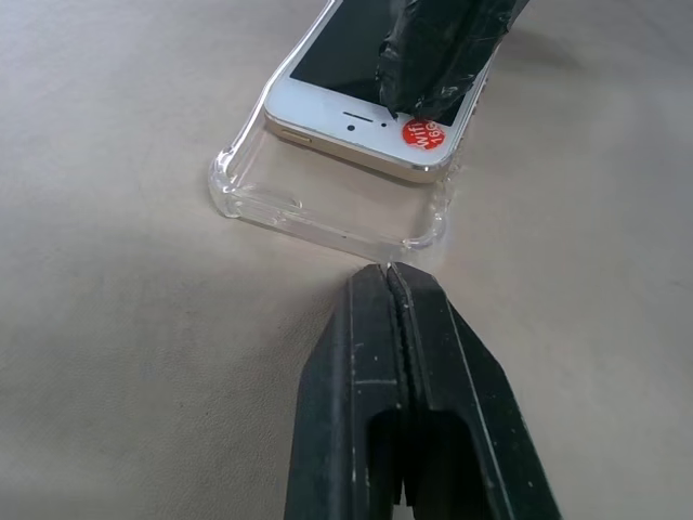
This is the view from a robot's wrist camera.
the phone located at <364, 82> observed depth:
4.7 inches
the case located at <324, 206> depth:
4.3 inches
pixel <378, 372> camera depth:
2.4 inches
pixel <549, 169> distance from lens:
4.9 inches
